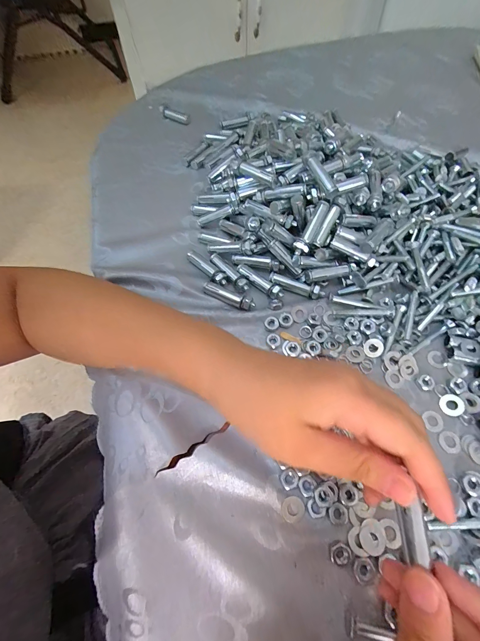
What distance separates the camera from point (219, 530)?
200 millimetres

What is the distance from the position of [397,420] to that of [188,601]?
176 millimetres

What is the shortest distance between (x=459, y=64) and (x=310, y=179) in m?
0.45

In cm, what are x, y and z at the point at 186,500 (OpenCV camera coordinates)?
(-3.9, 13.0, 20.8)

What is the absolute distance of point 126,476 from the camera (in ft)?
0.72

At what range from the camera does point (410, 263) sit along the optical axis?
27.1cm

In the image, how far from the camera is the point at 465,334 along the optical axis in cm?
25.5

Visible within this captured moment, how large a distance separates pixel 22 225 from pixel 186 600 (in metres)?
1.76

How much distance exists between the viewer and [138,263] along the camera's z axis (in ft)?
1.00

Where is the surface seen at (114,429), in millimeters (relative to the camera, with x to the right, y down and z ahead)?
(-103, 89, 236)

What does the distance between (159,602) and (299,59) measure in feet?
2.29

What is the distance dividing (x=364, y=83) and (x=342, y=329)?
1.396 ft

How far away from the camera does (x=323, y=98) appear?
1.415 ft

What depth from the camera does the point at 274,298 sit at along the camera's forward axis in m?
0.28

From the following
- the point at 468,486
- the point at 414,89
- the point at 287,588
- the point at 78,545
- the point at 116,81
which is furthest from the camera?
the point at 116,81

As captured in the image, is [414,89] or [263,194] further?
[414,89]

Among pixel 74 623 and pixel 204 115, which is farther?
pixel 204 115

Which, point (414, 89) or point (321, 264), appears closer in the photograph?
point (321, 264)

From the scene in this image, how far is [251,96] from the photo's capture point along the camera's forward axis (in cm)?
45.6

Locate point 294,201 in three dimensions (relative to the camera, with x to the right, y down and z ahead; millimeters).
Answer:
(53, -116, 282)

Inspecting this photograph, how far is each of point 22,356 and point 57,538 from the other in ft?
0.68

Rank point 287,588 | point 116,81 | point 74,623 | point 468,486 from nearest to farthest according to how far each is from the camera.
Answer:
point 287,588 → point 468,486 → point 74,623 → point 116,81

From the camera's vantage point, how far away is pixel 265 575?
0.19 m
